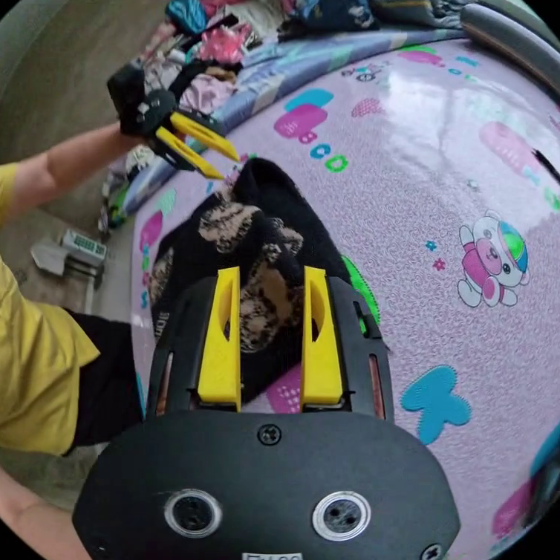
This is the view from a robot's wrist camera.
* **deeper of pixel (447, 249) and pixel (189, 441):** Pixel (447, 249)
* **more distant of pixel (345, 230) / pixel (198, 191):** Pixel (198, 191)
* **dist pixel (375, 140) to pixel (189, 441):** 44 cm
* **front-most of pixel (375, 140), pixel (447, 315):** Pixel (447, 315)
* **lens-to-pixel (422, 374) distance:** 19 cm
